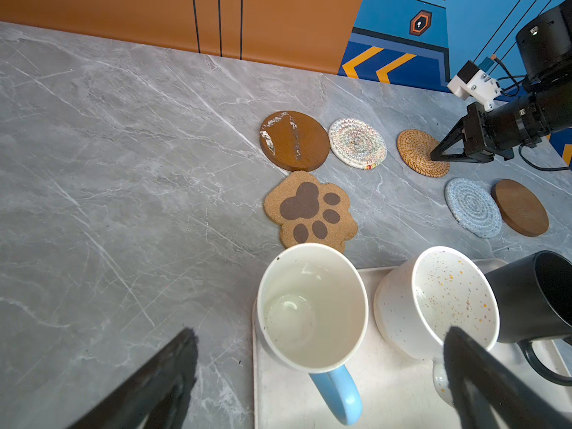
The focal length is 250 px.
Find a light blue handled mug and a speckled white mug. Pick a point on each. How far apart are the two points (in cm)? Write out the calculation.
Light blue handled mug: at (312, 303), depth ≈ 27.5 cm
Speckled white mug: at (435, 294), depth ≈ 30.4 cm
Difference in the image plane ≈ 14.6 cm
Depth difference = 30.4 - 27.5 = 2.9 cm
Distance = √(difference in the image plane² + depth difference²) = √(14.6² + 2.9²) = 14.9 cm
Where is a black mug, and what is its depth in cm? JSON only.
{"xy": [543, 311], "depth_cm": 25.6}
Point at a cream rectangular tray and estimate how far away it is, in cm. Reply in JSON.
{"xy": [402, 403], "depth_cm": 26.2}
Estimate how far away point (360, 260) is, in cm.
33.0
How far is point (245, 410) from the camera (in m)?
0.227
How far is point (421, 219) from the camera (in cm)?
39.3
